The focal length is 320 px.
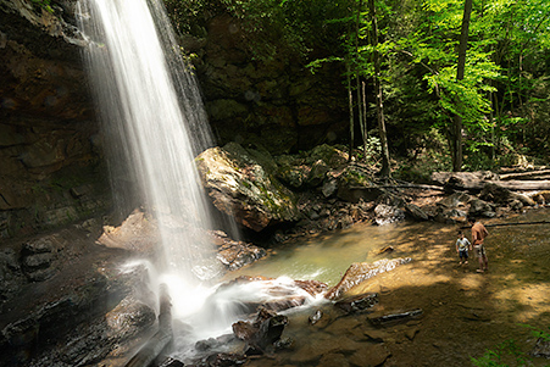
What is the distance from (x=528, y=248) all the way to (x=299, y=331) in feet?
18.6

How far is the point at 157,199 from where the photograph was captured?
1164 centimetres

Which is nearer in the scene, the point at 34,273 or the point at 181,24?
the point at 34,273

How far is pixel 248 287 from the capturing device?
27.7ft

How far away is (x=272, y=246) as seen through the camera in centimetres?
1211

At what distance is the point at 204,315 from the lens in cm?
757

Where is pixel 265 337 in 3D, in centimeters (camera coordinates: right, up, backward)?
(-10, -252, -579)

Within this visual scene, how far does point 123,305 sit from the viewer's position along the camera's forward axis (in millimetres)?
7843

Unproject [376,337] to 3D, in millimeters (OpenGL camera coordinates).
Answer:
(1643, -2391, -5226)

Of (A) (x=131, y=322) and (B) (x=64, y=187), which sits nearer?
(A) (x=131, y=322)

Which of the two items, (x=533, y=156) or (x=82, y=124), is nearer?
(x=82, y=124)

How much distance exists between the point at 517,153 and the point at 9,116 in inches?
979

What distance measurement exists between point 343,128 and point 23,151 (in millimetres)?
14273

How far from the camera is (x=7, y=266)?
7.88 m

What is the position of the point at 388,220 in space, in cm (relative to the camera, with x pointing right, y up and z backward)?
(441, -134, -1211)

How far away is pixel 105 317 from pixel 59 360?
1056 mm

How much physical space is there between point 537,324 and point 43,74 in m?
10.9

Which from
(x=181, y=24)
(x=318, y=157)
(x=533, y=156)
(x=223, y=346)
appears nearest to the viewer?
(x=223, y=346)

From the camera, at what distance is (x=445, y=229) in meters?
9.75

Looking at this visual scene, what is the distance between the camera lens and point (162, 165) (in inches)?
463

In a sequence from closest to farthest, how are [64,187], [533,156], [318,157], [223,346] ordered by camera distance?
[223,346]
[64,187]
[318,157]
[533,156]

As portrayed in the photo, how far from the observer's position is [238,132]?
1595 centimetres

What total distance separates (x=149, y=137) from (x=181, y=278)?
4782 millimetres
